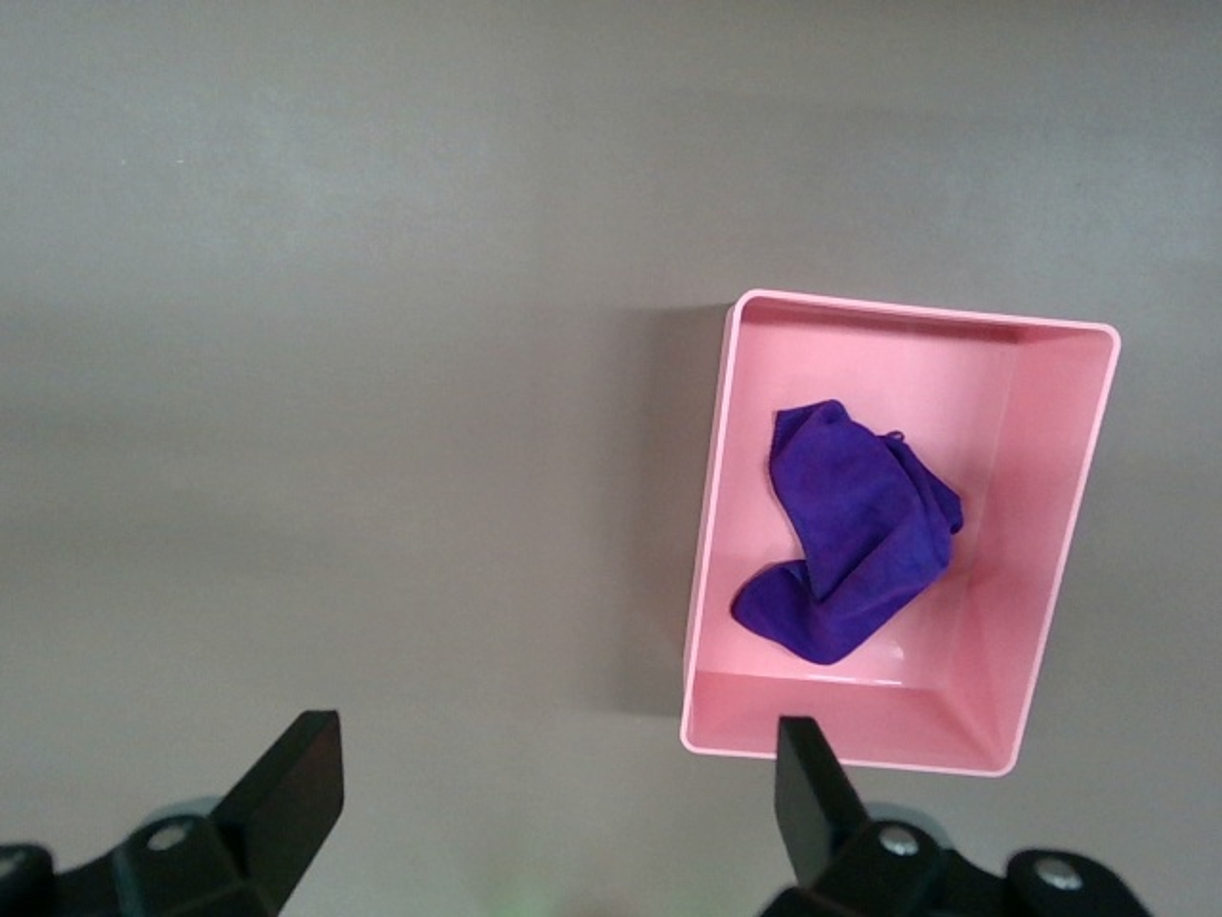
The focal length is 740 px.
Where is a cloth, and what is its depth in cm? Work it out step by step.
Location: (875, 520)
Opposite edges: (823, 664), (877, 435)
Size in pixels = √((877 - 823)² + (664 - 435)²) = 235 px
Physical size ≈ 19.1 cm
Distance = focal length · physical size / size in pixels = 740 · 19.1 / 235 = 60.1 cm
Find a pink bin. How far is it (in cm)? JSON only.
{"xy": [995, 396], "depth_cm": 56.4}
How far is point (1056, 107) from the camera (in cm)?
51.4
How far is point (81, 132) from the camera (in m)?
0.524
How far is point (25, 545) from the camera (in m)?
0.602
